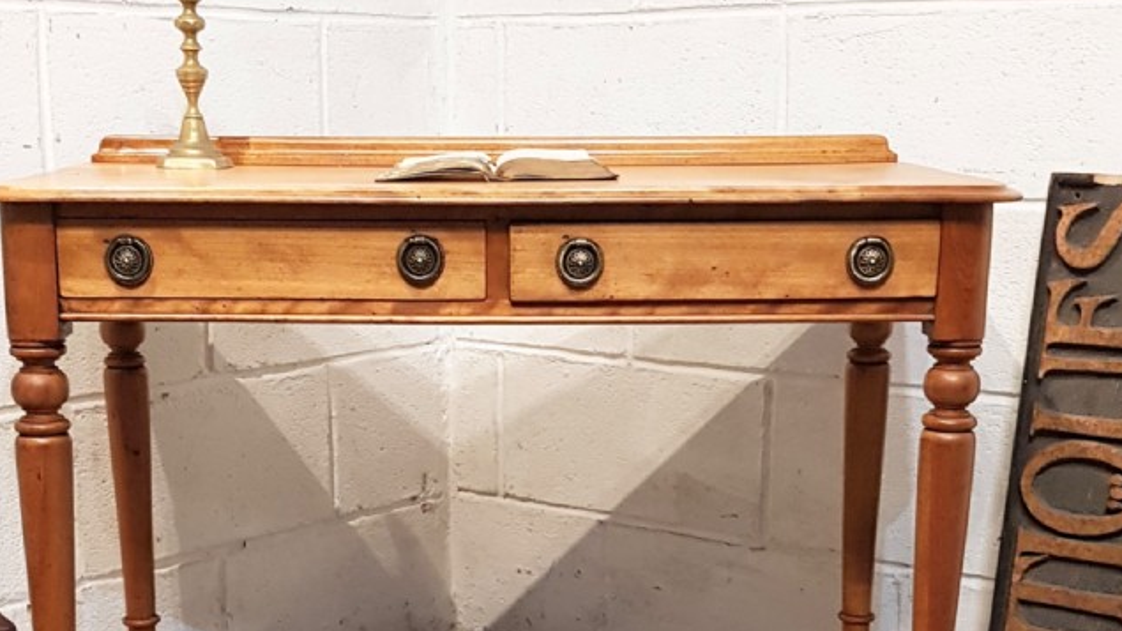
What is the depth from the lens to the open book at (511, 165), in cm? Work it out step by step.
Opposite edges: (382, 174), (617, 172)
Actual size across the line of sight ≈ 23.6 cm
Apparent size = √((617 - 382)² + (174 - 172)²) = 235 px
Focal length ≈ 1780 px
Distance from the camera = focal length · actual size / apparent size = 1780 · 23.6 / 235 = 178.8 cm
